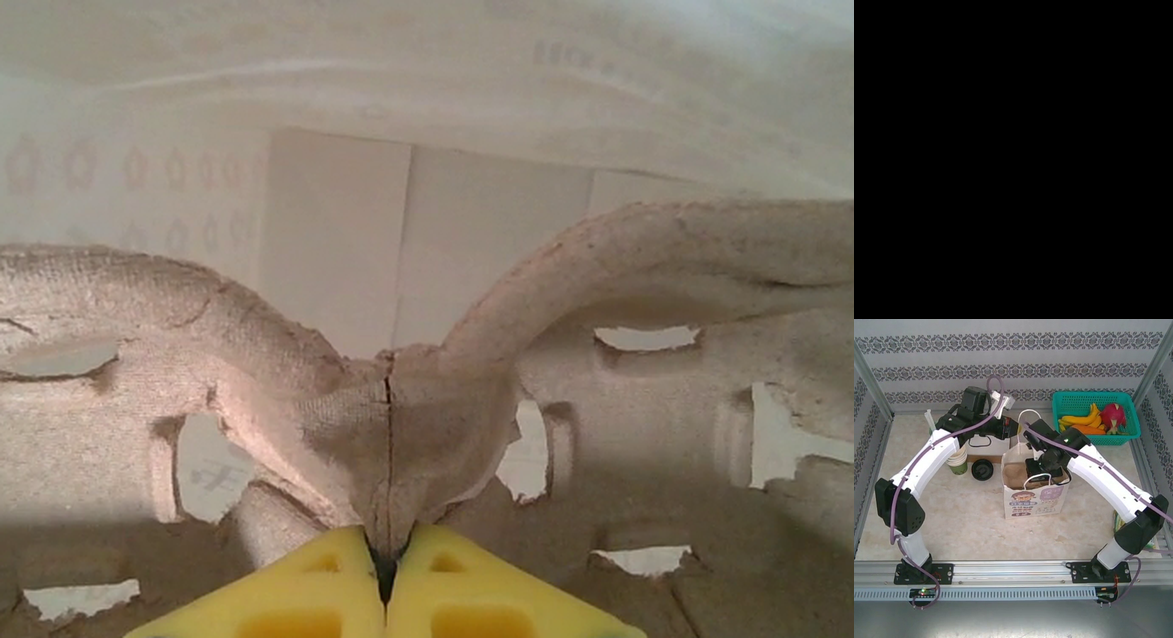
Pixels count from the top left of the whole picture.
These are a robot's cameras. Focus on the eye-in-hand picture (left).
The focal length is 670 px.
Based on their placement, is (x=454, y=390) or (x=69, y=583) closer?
(x=454, y=390)

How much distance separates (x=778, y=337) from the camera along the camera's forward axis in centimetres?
11.0

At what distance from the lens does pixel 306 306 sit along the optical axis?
1.017 ft

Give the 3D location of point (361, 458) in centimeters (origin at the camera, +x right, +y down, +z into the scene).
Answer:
(-0.9, 1.9, 8.9)

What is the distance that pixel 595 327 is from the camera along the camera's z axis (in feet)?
0.34

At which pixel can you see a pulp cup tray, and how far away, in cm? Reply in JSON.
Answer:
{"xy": [12, 327], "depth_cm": 8.2}

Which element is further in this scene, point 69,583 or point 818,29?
point 818,29

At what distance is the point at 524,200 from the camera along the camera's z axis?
29.0 cm

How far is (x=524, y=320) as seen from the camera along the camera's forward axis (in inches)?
3.35

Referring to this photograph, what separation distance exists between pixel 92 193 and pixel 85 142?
0.02 metres

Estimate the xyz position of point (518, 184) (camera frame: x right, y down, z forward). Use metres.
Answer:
(0.039, -0.058, 0.289)

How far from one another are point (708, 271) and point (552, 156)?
0.678ft

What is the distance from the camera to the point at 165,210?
30.8cm

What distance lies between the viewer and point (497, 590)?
73mm

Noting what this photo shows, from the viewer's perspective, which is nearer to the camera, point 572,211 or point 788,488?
point 788,488

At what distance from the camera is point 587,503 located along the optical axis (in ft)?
0.38

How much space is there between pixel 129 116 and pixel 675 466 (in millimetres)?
284

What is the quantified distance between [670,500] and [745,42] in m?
0.22
